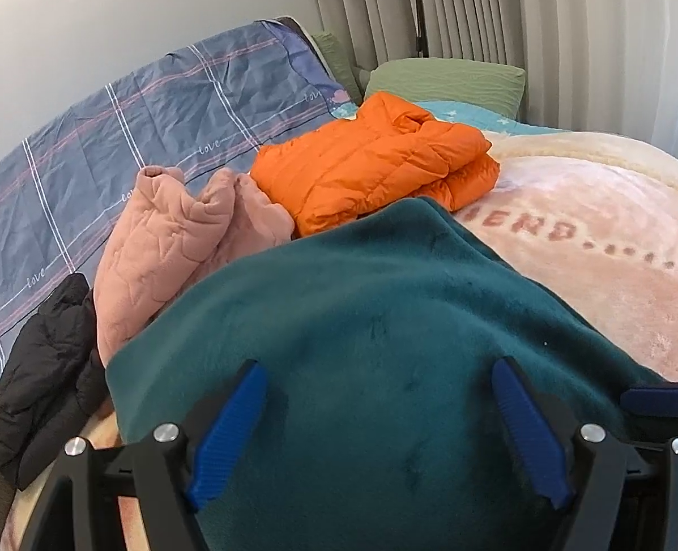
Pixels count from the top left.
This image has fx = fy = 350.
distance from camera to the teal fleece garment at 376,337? 5.5 in
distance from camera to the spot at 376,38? 45.4 in
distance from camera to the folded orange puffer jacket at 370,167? 12.4 in
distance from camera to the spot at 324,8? 48.0 in
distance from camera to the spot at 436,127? 13.2 in
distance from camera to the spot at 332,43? 44.6 in
